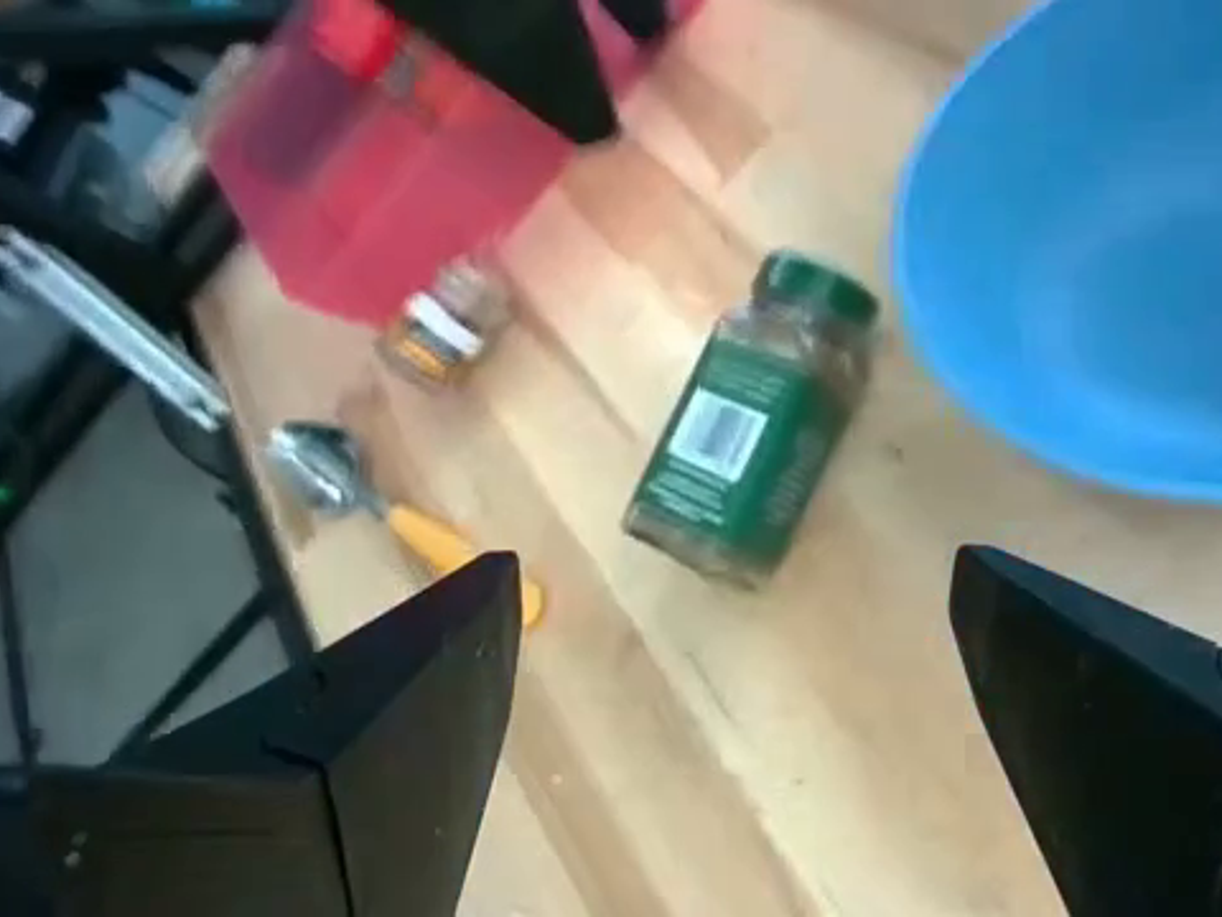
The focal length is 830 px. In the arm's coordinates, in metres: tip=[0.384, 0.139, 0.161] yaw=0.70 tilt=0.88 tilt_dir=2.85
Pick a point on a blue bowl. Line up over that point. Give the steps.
Blue bowl: pixel (1197, 212)
Where the gripper would land: (1030, 677)
Gap right in the image ≈ 0.066 m
Gap up in the image ≈ 0.131 m
Image right, in the arm's axes = (cos(yaw), sin(yaw)) = (cos(0.70), sin(0.70)) = (0.765, 0.644)
Image up, in the arm's axes = (-sin(yaw), cos(yaw)) = (-0.644, 0.765)
Move = gap right × image right + gap up × image up = 0.066 × (0.765, 0.644) + 0.131 × (-0.644, 0.765) = (-0.034, 0.143) m
Target = tip + move = (0.384, 0.139) + (-0.034, 0.143) = (0.350, 0.282) m
Length of the move = √((-0.034)² + 0.143²) = 0.147 m
Lined up already (within 0.02 m)? 0.147 ≥ 0.02, so no
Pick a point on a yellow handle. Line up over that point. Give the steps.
Yellow handle: pixel (428, 536)
Where the gripper would land: (1030, 677)
Gap right in the image ≈ -0.239 m
Gap up in the image ≈ 0.069 m
Image right, in the arm's axes = (cos(yaw), sin(yaw)) = (cos(0.70), sin(0.70)) = (0.765, 0.644)
Image up, in the arm's axes = (-sin(yaw), cos(yaw)) = (-0.644, 0.765)
Move = gap right × image right + gap up × image up = -0.239 × (0.765, 0.644) + 0.069 × (-0.644, 0.765) = (-0.227, -0.101) m
Target = tip + move = (0.384, 0.139) + (-0.227, -0.101) = (0.157, 0.038) m
Length of the move = √((-0.227)² + (-0.101)²) = 0.248 m
Lined up already (within 0.02 m)? 0.248 ≥ 0.02, so no
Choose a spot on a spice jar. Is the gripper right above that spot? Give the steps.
Spice jar: pixel (772, 393)
Where the gripper would land: (1030, 677)
Gap right in the image ≈ -0.057 m
Gap up in the image ≈ 0.087 m
Image right, in the arm's axes = (cos(yaw), sin(yaw)) = (cos(0.70), sin(0.70)) = (0.765, 0.644)
Image up, in the arm's axes = (-sin(yaw), cos(yaw)) = (-0.644, 0.765)
Move = gap right × image right + gap up × image up = -0.057 × (0.765, 0.644) + 0.087 × (-0.644, 0.765) = (-0.100, 0.030) m
Target = tip + move = (0.384, 0.139) + (-0.100, 0.030) = (0.284, 0.169) m
Length of the move = √((-0.100)² + 0.030²) = 0.104 m
Lined up (within 0.02 m)? 0.104 ≥ 0.02, so no
